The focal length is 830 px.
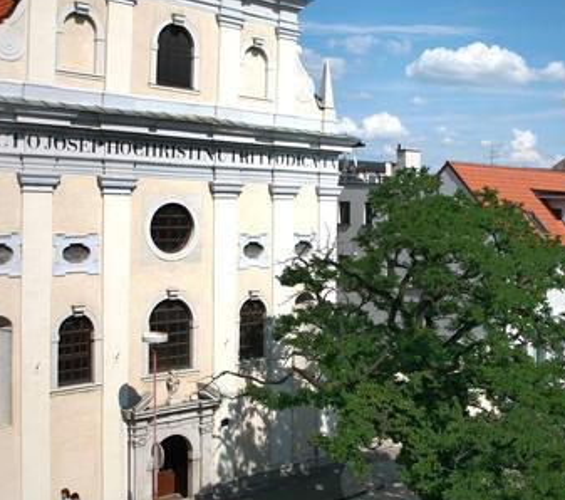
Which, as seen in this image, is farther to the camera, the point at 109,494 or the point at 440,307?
the point at 109,494

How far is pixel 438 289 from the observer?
62.7ft

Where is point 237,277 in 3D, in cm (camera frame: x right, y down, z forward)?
(-139, 79, 2690)

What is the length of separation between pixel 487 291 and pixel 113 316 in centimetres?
1091

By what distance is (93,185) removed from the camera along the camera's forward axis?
77.8 ft

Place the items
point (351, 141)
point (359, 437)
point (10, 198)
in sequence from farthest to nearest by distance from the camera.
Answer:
point (351, 141) → point (10, 198) → point (359, 437)

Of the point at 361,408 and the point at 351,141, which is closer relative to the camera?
the point at 361,408

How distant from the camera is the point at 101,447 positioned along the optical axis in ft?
79.9

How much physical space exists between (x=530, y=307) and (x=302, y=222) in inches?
456

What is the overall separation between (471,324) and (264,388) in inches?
212

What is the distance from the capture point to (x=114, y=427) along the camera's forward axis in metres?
24.5

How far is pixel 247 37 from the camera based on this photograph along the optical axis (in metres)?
26.7

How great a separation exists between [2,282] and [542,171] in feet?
94.8

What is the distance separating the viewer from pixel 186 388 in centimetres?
2586

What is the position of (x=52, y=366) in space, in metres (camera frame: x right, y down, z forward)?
(-6.02, 2.95, 23.35)

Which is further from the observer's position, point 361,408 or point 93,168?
point 93,168

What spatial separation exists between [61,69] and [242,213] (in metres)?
7.42

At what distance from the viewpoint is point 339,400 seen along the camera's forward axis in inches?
733

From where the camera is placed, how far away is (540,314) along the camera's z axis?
1938 cm

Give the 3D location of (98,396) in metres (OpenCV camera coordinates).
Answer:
(-4.97, 3.87, 24.11)

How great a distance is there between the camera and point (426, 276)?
1878cm

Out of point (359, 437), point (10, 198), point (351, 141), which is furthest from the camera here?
point (351, 141)

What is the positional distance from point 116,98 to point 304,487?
13.5 meters
